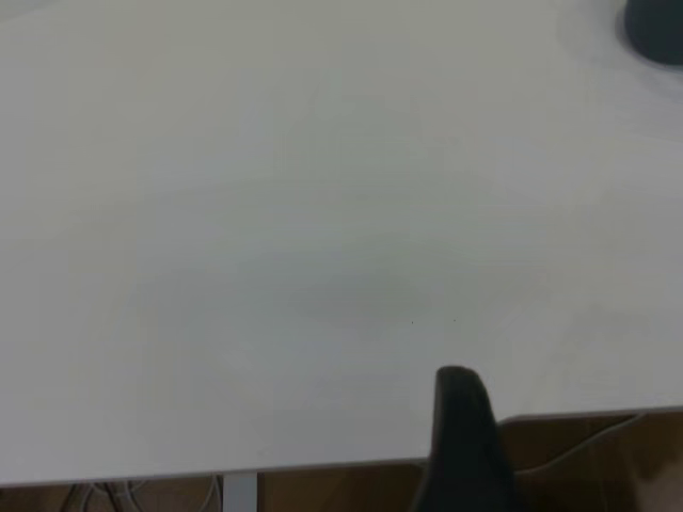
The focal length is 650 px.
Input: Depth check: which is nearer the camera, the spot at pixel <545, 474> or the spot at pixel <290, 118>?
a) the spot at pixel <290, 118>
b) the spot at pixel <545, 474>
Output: a)
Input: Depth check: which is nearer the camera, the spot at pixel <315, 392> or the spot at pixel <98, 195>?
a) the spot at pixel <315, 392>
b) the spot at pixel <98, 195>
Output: a)
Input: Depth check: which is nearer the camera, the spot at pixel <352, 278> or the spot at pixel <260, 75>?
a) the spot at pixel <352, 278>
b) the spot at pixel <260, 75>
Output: a)
